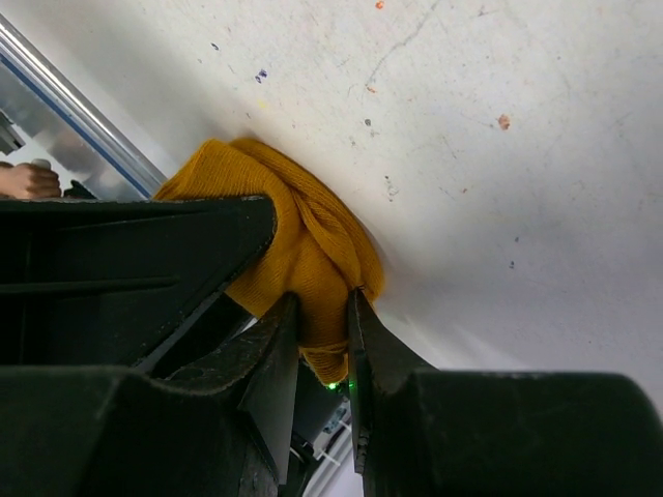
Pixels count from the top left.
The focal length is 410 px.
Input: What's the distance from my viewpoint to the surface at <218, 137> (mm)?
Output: It's about 152 mm away.
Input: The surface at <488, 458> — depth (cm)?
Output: About 3.0 cm from the camera.
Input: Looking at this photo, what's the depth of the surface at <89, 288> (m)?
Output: It's roughly 0.115 m from the lens.
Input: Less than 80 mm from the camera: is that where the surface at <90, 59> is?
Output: no
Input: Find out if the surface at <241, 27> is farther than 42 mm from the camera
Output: yes
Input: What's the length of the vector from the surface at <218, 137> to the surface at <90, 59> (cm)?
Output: That's roughly 8.2 cm.
